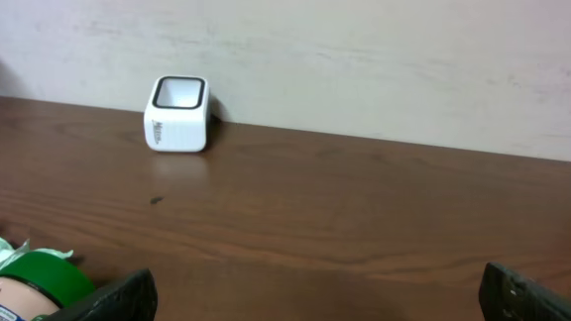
**Question:** Do you know how wide the scanner seen at (176,113) is? Roughly is fine. Say it as you would aloud.
**Answer:** eighty-eight millimetres

**Question:** What is the depth value of the scanner seen at (176,113)? Roughly is fine. Say it as you would aloud.
**Answer:** four hundred fifty-eight millimetres

